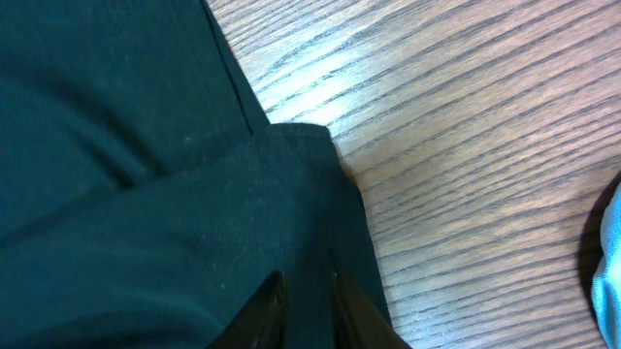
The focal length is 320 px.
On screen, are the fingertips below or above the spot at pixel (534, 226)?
Below.

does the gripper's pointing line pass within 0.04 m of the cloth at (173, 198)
No.

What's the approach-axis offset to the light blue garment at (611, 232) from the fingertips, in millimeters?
Approx. 47 mm.

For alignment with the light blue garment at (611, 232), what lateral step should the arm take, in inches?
5.4 in to the right.

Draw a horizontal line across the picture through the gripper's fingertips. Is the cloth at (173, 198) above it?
Yes.

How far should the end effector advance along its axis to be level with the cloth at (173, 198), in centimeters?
Approx. 8.6 cm.

